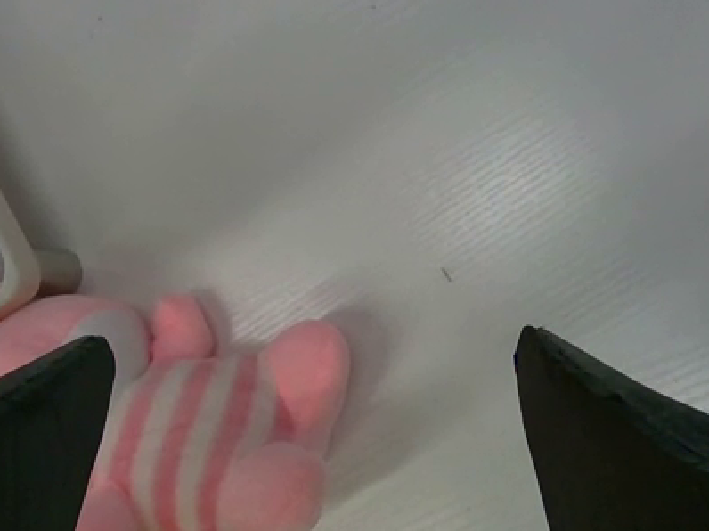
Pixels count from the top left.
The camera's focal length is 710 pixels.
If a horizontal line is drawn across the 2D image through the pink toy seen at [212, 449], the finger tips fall above it.
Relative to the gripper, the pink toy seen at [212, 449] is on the left.
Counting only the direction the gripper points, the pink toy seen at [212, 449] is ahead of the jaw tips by 3.3 centimetres.
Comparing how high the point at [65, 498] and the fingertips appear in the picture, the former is lower.
